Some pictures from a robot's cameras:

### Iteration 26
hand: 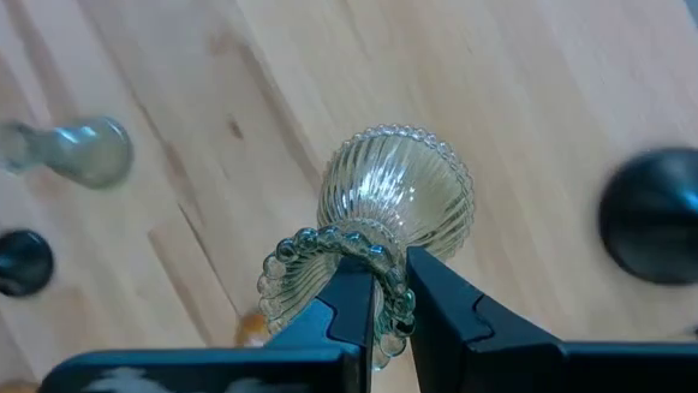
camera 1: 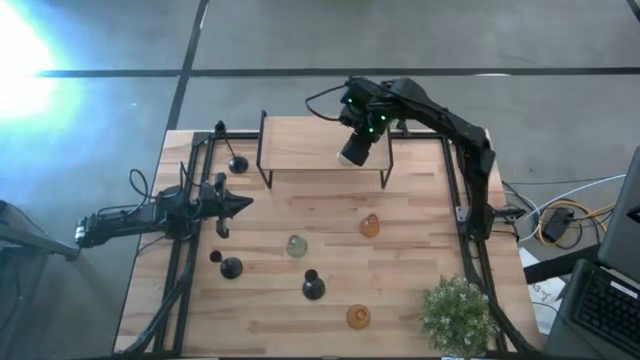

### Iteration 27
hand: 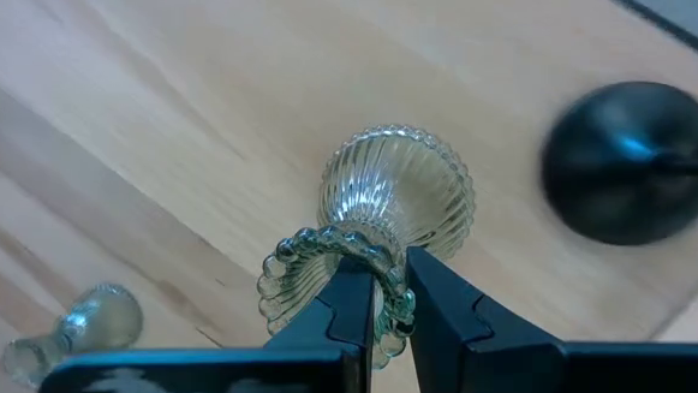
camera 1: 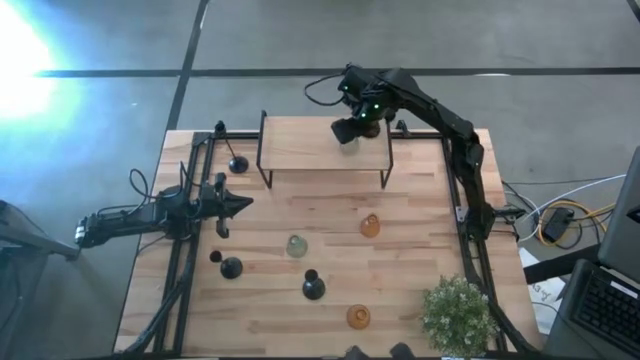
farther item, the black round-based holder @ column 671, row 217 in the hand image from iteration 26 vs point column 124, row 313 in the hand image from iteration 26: point column 124, row 313 in the hand image from iteration 26
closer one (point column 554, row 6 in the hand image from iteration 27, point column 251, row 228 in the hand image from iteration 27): point column 554, row 6 in the hand image from iteration 27
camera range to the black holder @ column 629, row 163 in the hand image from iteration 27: 5.7 in
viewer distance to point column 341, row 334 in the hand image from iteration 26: 2.4 in
